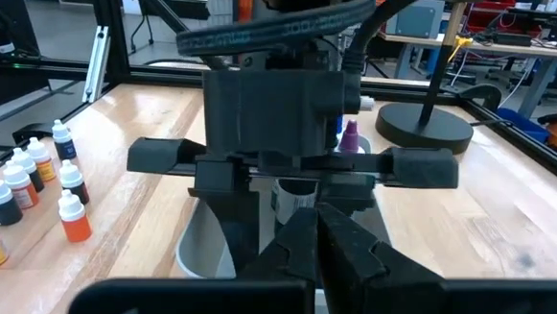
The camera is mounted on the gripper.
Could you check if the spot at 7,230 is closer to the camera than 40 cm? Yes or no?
yes
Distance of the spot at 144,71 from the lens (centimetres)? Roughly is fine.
67 cm
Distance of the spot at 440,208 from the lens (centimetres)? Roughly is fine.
35 cm
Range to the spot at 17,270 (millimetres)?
246 mm
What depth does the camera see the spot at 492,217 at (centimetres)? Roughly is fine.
34 cm
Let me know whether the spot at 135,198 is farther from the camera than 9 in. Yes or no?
yes
